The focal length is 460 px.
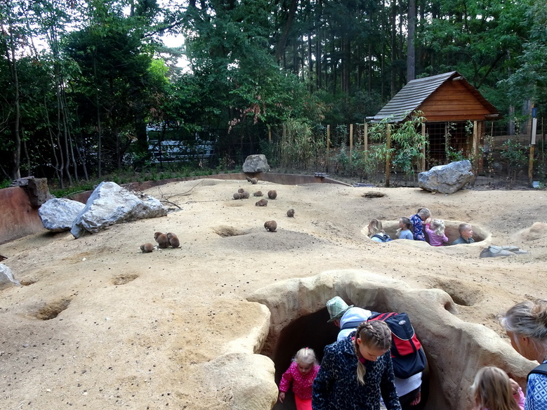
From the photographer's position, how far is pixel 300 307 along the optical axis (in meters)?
4.60

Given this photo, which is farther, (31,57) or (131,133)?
(131,133)

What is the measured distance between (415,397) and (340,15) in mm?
22996

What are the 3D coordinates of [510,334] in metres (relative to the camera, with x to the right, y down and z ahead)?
(1.17, 0.64, 2.23)

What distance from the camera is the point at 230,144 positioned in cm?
1876

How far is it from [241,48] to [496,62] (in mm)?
12139

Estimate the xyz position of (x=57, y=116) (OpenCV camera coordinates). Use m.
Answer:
(-6.53, -2.67, 13.85)

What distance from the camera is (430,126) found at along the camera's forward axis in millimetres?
13773

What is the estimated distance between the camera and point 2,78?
36.0ft

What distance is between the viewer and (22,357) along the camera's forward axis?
3.52 m

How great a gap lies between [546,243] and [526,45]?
31.2ft

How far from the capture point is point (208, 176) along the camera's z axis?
610 inches

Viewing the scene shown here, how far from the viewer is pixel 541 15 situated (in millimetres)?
12718

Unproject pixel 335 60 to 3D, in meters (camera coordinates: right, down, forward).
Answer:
(3.91, -9.06, 28.81)

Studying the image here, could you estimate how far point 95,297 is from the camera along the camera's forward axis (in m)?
4.46

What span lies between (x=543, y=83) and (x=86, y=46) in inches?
547

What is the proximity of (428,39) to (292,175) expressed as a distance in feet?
33.5

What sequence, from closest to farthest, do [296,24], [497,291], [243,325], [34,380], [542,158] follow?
[34,380] < [243,325] < [497,291] < [542,158] < [296,24]

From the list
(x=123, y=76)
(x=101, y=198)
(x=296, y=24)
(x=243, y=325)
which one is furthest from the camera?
(x=296, y=24)

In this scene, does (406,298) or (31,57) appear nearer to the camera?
(406,298)

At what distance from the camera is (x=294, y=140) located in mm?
16219

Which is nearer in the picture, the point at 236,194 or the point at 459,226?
the point at 459,226

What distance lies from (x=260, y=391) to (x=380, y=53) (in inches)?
1100
